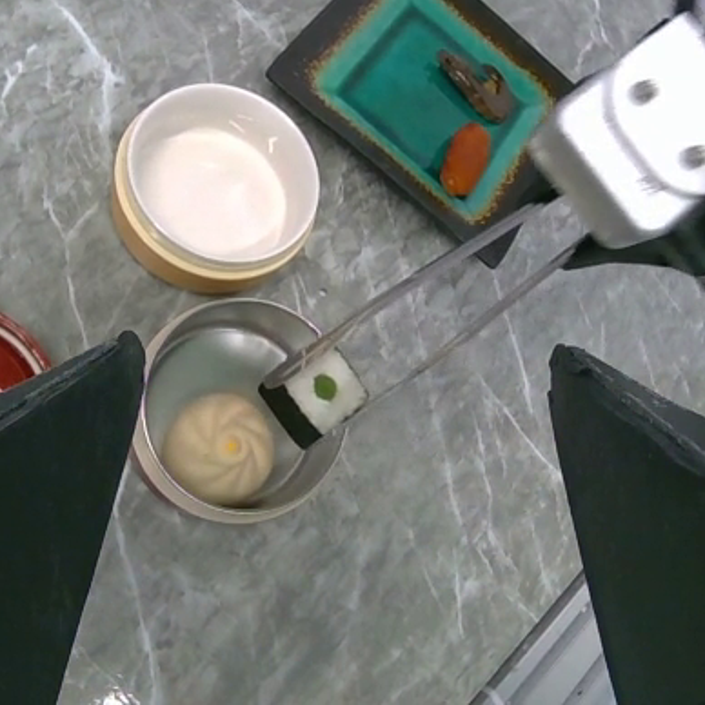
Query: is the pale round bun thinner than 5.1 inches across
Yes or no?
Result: yes
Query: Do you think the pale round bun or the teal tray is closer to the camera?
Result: the pale round bun
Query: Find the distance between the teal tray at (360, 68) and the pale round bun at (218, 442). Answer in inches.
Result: roughly 11.5 inches
